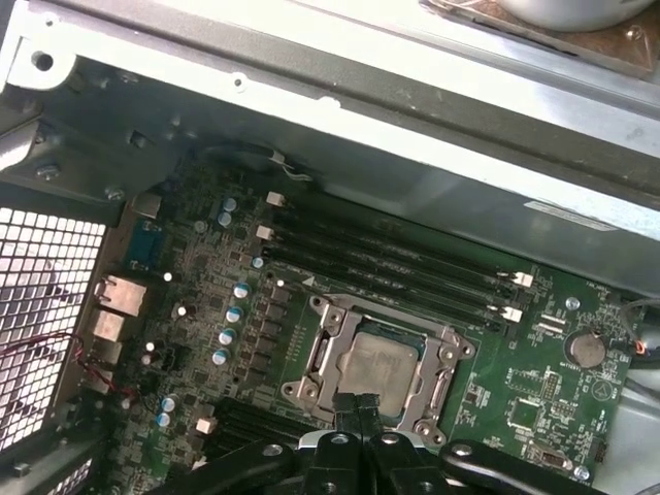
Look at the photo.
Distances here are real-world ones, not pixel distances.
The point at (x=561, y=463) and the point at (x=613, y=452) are 54 mm apart.
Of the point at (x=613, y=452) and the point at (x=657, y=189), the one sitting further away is the point at (x=613, y=452).
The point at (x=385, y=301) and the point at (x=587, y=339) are 120 mm apart.
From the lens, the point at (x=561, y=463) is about 230 mm away.
